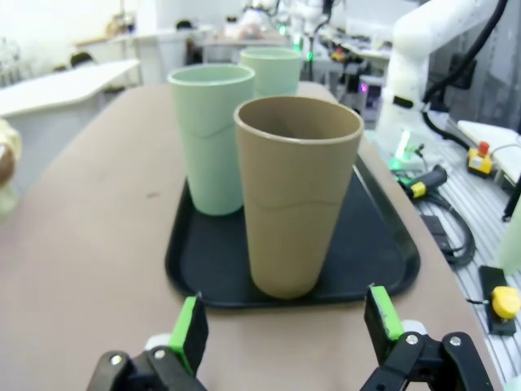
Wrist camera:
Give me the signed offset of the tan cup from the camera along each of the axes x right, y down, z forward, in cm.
(2.1, -3.1, 15.8)
